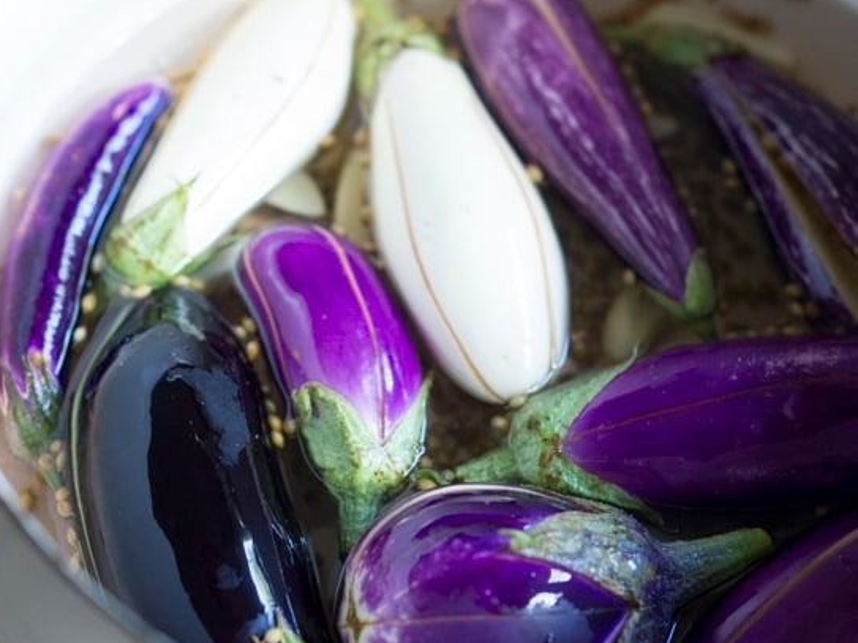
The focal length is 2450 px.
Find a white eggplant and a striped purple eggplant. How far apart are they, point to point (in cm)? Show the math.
White eggplant: at (465, 231), depth: about 62.6 cm
Striped purple eggplant: at (514, 612), depth: about 53.3 cm
Offset in the image plane: about 8.4 cm
Depth offset = 62.6 - 53.3 = 9.3 cm
Straight-line distance = sqrt(offset in the image plane^2 + depth offset^2) = sqrt(8.4^2 + 9.3^2) = 12.5 cm
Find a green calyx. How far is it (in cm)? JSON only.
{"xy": [545, 446], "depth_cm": 58.8}
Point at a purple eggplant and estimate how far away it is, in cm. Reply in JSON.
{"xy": [195, 500], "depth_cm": 56.6}
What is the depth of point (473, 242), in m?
0.624
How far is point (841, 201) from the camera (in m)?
0.643
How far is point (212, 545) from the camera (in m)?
0.560
